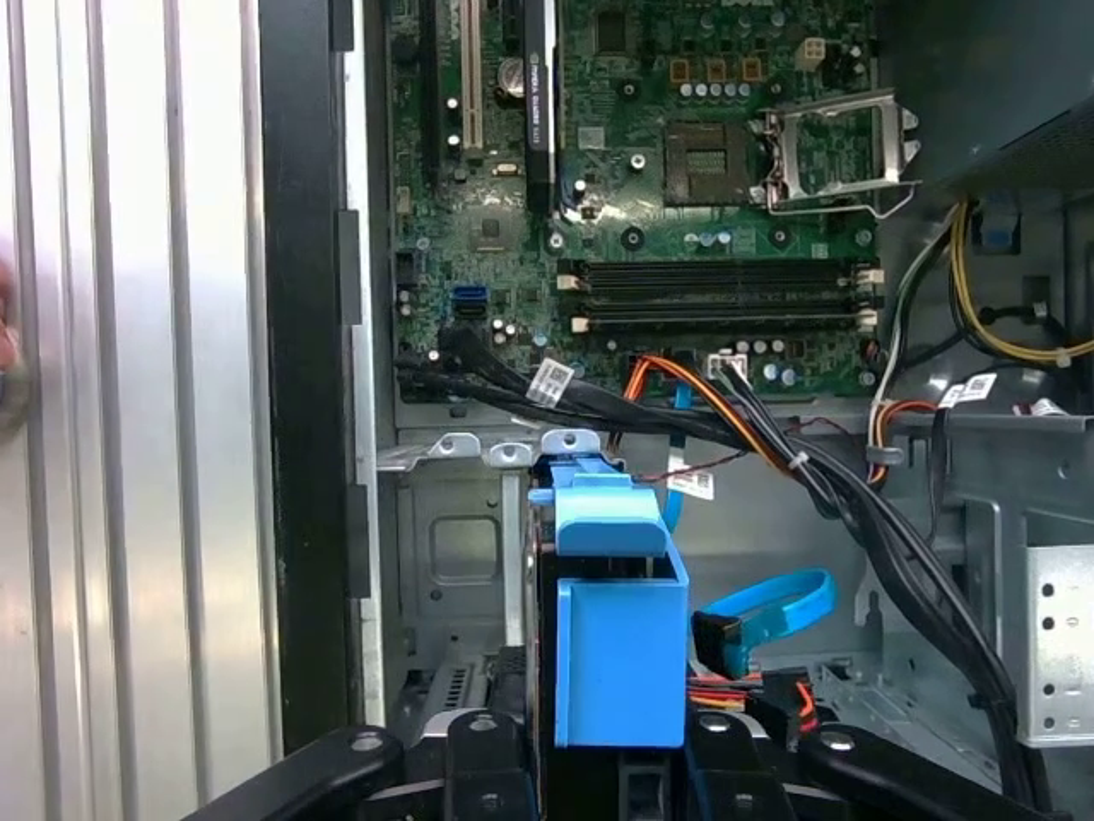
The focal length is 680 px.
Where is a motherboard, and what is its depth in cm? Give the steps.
Location: (587, 153)
Edges: (394, 199), (841, 199)
Size in the image = 841 − 394 = 447 px
Physical size ≈ 22.1 cm
Depth = focal length × physical size / size in the image = 680 × 22.1 / 447 = 33.6 cm
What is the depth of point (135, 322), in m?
0.354
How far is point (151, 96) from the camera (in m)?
0.353
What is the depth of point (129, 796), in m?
0.357
